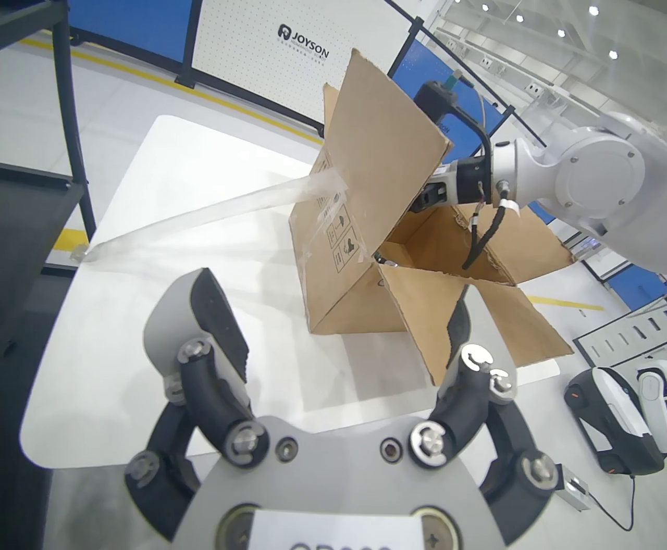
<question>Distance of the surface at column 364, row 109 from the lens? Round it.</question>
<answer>0.26 metres, roughly.</answer>
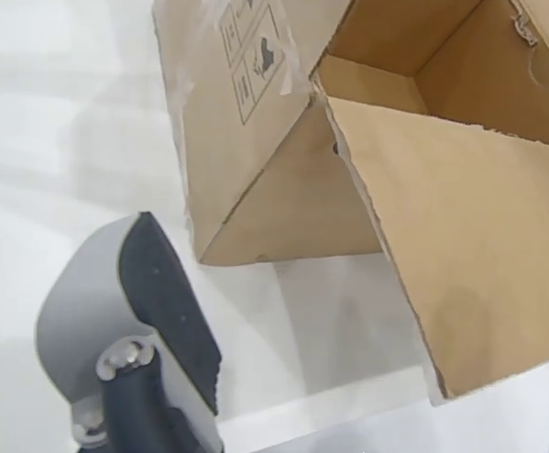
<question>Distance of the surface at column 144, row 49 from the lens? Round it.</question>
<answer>0.37 metres, roughly.</answer>
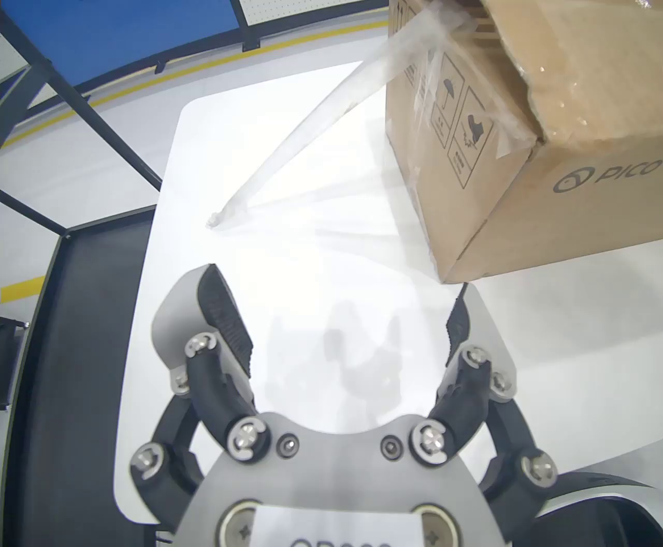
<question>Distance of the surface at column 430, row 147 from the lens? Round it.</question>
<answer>0.20 metres, roughly.</answer>
